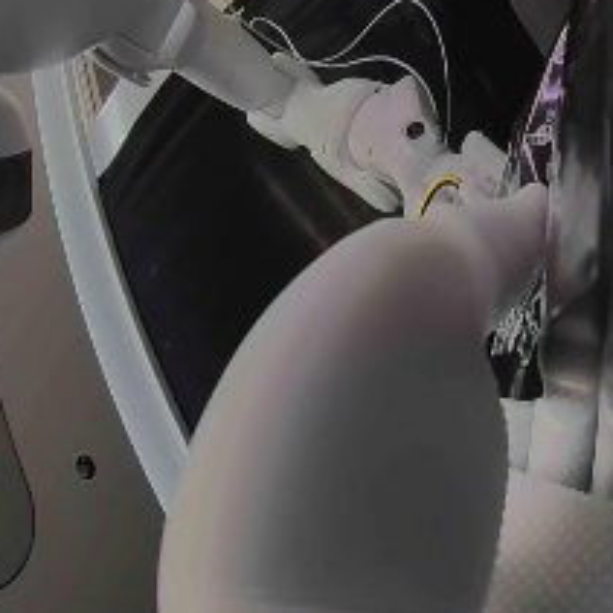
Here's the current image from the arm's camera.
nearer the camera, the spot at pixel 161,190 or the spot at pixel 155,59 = spot at pixel 155,59
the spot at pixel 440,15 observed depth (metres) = 1.19
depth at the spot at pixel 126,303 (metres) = 1.92
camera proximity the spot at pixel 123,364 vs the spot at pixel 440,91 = spot at pixel 440,91
